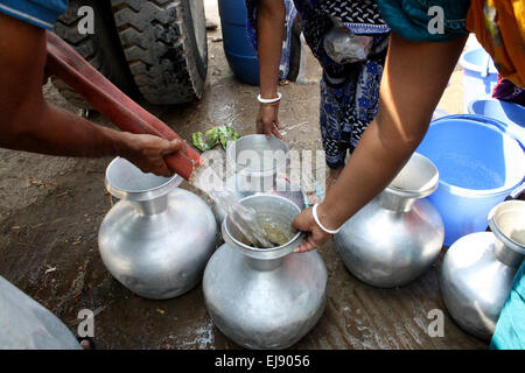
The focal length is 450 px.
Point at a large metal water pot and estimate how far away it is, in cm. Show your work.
Pixel: (265, 283)
Edge pixels: (265, 195), (265, 347)
Apparent size = 347 − 195 = 152 px
Actual size ≈ 35.0 cm
Depth = focal length × actual size / apparent size = 450 × 35.0 / 152 = 103.6 cm
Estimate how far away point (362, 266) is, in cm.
121.3
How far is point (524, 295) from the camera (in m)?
0.934
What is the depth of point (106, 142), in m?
0.878
